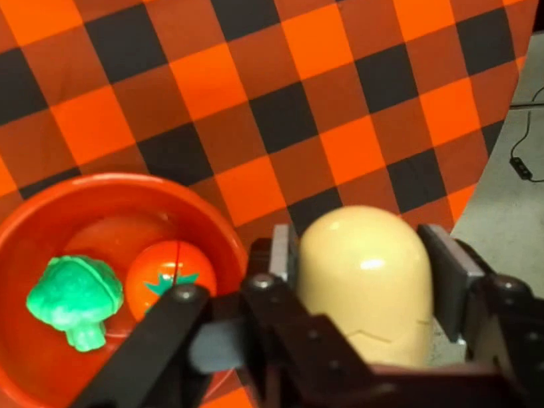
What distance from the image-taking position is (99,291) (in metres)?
0.295

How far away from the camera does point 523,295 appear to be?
122 millimetres

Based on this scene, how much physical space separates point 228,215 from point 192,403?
0.234m

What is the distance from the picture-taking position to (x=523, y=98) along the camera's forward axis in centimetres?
126.9

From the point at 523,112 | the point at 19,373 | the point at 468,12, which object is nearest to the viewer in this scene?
the point at 19,373

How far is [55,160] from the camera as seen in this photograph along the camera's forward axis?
31.5 cm

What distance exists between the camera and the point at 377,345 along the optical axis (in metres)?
0.137

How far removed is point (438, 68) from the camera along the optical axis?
1.178ft

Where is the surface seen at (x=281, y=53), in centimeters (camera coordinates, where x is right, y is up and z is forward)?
(0.6, 10.2, 33.1)

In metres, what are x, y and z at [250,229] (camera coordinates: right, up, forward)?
(-0.016, -0.018, 0.352)

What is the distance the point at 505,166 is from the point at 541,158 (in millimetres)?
110

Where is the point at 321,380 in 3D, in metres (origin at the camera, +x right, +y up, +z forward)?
(0.009, -0.031, 0.086)

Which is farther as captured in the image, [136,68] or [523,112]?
[523,112]

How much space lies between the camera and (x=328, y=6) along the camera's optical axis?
1.090 feet

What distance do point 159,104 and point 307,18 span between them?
11.5cm

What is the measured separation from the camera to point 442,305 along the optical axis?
0.155m

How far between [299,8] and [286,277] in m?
0.247

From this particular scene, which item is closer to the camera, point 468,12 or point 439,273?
point 439,273

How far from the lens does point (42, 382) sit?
0.305m

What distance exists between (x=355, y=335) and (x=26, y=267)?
0.244m

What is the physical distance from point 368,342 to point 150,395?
0.228 ft

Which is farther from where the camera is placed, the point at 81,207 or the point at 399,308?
the point at 81,207

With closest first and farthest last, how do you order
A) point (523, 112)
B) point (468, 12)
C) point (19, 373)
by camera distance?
point (19, 373) → point (468, 12) → point (523, 112)
